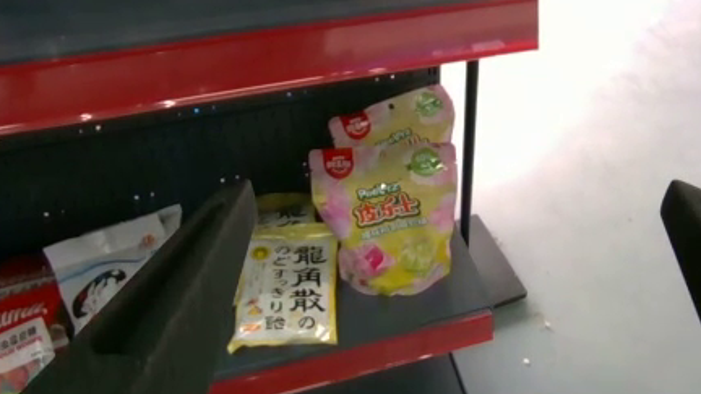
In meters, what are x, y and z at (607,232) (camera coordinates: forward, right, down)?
(1.523, 0.775, 0.107)

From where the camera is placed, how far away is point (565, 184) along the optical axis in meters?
1.68

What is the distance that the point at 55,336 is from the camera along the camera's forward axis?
2.255 feet

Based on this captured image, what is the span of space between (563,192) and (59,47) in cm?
156.6

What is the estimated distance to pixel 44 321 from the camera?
0.68m

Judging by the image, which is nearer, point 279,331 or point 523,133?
point 279,331

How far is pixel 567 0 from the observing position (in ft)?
8.35

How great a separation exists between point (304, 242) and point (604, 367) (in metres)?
0.92

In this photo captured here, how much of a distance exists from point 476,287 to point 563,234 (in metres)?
0.94

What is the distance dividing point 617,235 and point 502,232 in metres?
0.34

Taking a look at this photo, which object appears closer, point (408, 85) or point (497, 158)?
point (408, 85)

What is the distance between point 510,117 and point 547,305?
81.9 cm

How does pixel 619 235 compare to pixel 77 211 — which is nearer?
pixel 77 211

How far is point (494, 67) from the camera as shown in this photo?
84.64 inches

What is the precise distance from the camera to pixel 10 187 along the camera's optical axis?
2.621ft

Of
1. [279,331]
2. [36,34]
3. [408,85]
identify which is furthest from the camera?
[408,85]

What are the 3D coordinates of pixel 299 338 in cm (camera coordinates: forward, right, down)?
(65.7, -6.1, 17.3)

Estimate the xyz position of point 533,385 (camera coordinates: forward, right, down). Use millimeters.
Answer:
(1234, 443, 458)

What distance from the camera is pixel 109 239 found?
0.76 meters

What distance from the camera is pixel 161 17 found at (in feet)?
1.27

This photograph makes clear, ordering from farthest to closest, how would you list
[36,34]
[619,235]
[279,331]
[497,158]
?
[497,158] > [619,235] > [279,331] > [36,34]

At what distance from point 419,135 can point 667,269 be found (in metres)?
1.12

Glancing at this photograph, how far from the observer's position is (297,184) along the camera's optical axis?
862 mm
